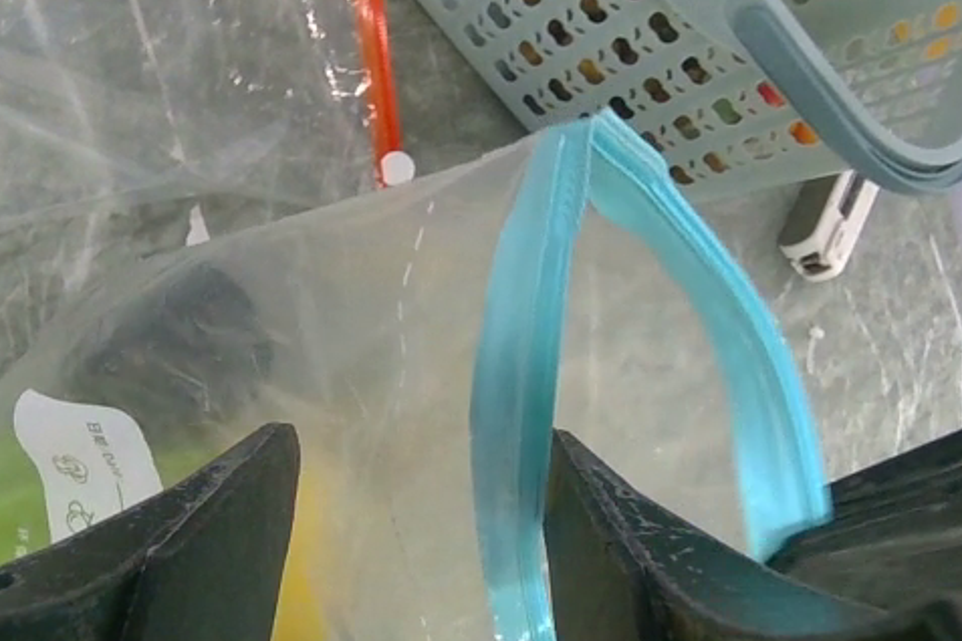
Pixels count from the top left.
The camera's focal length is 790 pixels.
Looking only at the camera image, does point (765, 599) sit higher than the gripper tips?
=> no
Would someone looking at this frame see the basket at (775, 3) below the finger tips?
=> no
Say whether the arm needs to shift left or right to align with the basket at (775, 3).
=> right
